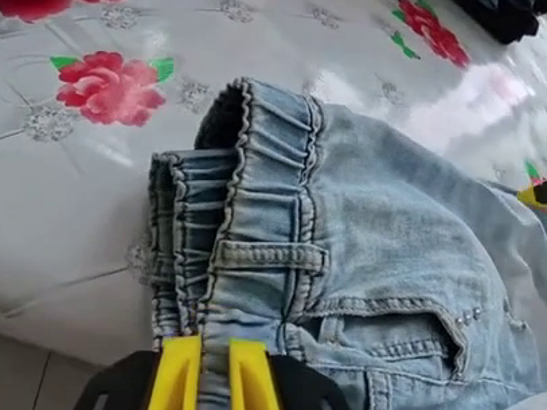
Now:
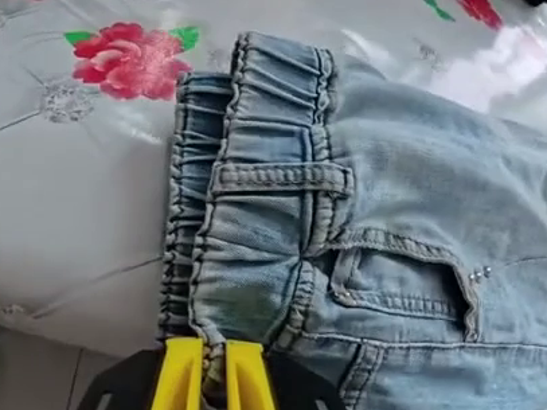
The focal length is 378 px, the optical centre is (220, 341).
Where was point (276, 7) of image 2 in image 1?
[249, 43]
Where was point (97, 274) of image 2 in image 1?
[66, 282]
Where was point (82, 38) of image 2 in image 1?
[67, 63]
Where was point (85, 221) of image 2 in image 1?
[59, 232]
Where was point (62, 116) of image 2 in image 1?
[44, 135]
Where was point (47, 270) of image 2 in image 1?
[22, 275]
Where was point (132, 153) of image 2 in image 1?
[105, 173]
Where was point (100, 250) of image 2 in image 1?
[70, 260]
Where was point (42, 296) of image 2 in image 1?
[15, 299]
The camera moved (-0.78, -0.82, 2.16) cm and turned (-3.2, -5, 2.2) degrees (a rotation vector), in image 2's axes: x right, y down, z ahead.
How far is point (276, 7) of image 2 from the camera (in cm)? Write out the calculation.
Same point in image 1: (249, 43)
Lens distortion: too large to triangulate
Depth by eye: about 24.1 cm
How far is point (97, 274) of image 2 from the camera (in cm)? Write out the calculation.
Same point in image 1: (66, 282)
Lens distortion: too large to triangulate
Depth by eye: about 19.6 cm
